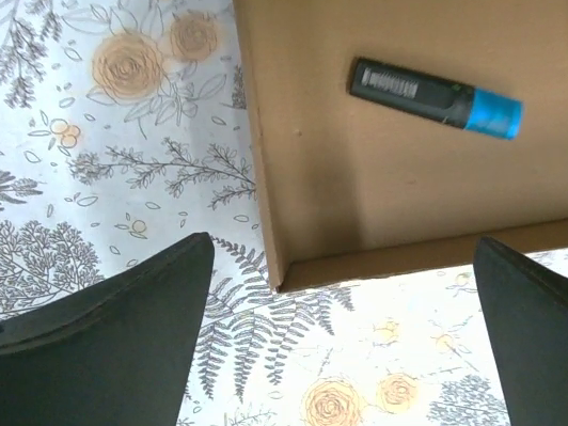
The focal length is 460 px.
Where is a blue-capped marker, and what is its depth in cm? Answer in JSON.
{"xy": [452, 103], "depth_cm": 27.3}
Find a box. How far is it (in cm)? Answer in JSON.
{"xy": [549, 14], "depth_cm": 30.0}
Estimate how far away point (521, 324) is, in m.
0.110
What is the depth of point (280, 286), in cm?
23.6
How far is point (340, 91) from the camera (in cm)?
28.1
